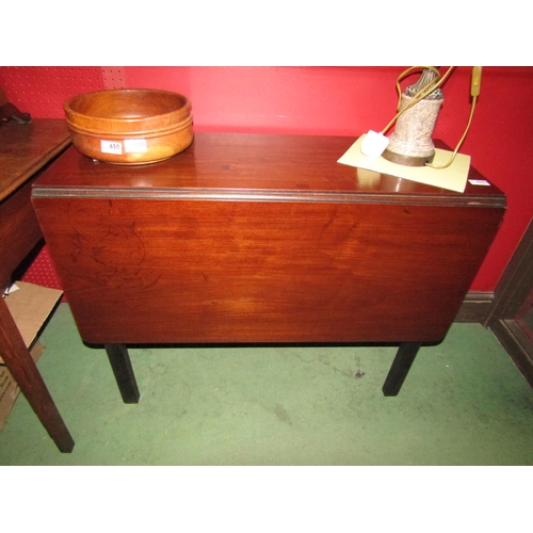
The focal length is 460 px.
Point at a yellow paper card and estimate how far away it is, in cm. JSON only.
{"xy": [415, 173], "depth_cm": 115.7}
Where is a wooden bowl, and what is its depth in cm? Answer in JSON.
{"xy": [130, 125], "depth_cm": 103.1}
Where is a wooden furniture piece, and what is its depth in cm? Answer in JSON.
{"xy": [260, 248], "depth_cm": 109.9}
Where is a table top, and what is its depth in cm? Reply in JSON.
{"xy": [251, 174], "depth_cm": 111.4}
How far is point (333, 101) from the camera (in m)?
1.340
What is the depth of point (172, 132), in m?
1.085
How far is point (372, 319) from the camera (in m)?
1.249
